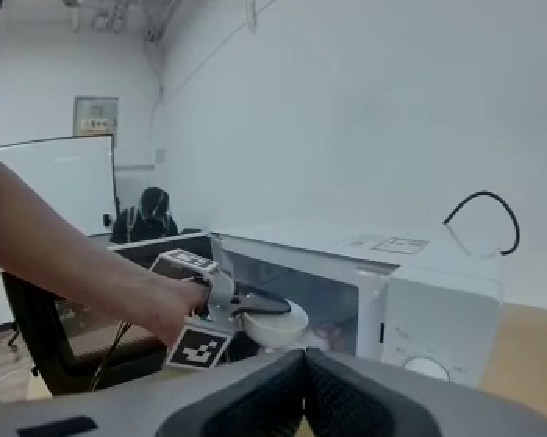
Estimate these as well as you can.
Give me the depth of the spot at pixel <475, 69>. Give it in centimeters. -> approx. 44.1 cm
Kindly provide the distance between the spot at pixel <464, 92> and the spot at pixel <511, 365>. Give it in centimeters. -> approx. 66.6 cm
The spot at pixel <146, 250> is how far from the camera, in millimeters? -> approx. 353 mm
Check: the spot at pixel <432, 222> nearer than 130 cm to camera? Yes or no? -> yes
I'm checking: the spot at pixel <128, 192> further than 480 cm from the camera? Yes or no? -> no
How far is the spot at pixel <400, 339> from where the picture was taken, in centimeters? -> approx. 14.5 cm
